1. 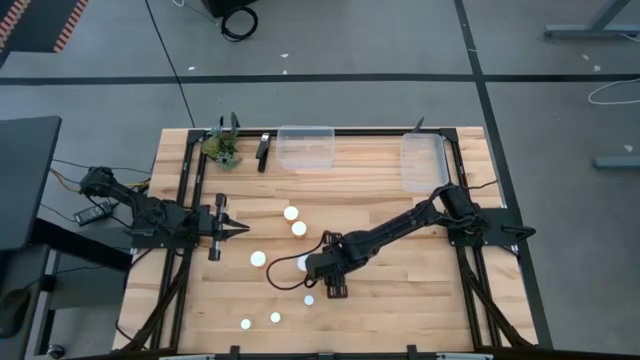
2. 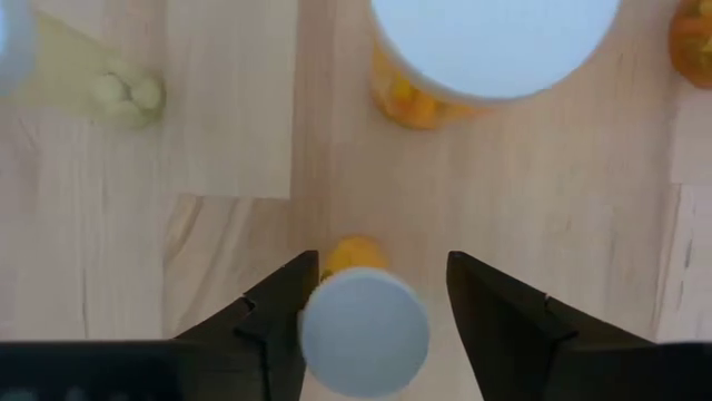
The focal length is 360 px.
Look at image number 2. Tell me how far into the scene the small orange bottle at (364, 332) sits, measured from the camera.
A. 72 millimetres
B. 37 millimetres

A

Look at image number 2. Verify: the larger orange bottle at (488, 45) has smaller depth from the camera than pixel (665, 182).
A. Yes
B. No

A

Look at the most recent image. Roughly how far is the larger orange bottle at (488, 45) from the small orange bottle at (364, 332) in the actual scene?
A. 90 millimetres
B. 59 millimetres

B

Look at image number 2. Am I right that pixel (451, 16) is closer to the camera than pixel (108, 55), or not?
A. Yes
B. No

A

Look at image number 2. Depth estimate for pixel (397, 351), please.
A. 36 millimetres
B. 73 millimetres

B

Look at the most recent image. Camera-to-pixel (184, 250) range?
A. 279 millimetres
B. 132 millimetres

B

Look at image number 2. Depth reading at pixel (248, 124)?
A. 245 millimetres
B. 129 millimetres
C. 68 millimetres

B

